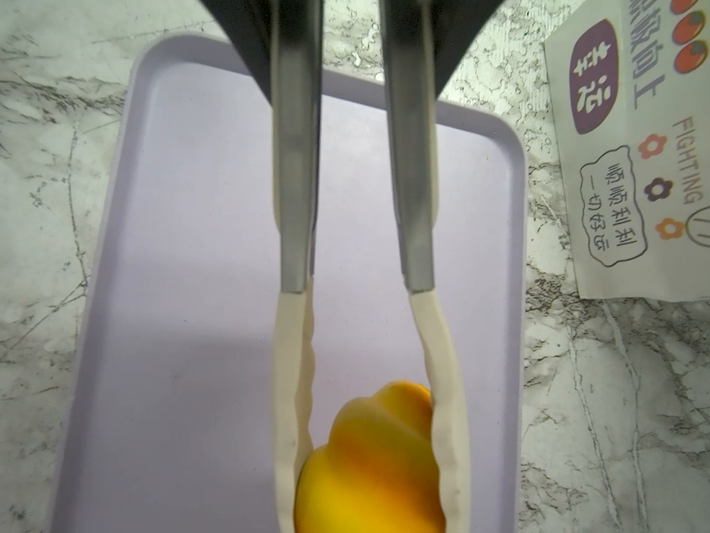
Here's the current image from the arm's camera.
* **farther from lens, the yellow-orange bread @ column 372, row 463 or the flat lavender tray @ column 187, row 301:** the flat lavender tray
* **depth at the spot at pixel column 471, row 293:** 21.9 centimetres
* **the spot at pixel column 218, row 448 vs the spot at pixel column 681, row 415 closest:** the spot at pixel column 218, row 448
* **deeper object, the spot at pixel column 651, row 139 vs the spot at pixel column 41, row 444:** the spot at pixel column 651, row 139
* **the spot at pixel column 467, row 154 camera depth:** 23.3 centimetres
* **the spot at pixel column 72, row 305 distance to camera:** 16.5 centimetres
